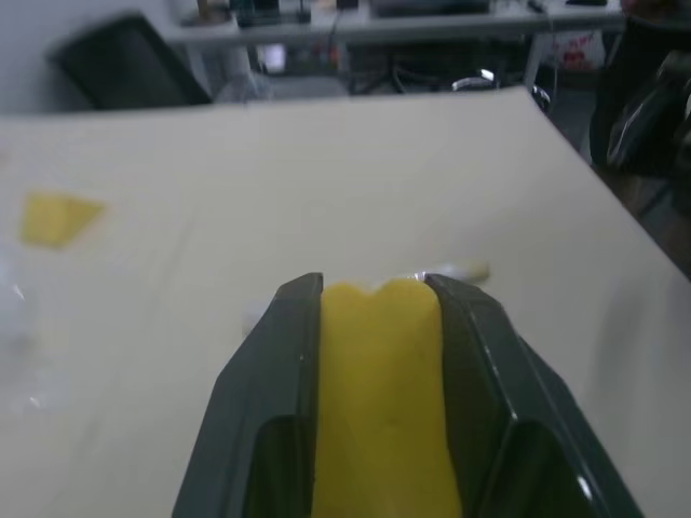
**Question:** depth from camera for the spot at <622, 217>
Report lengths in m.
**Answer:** Roughly 0.366 meters

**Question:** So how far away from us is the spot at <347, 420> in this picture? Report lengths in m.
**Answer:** Roughly 0.077 meters

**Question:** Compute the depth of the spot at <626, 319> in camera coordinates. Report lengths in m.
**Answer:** Roughly 0.273 meters

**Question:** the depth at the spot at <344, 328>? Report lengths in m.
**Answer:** Roughly 0.085 meters

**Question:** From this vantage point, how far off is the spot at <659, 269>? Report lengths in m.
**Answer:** Roughly 0.309 meters

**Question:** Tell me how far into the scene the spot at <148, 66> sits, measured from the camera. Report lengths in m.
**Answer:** Roughly 0.924 meters

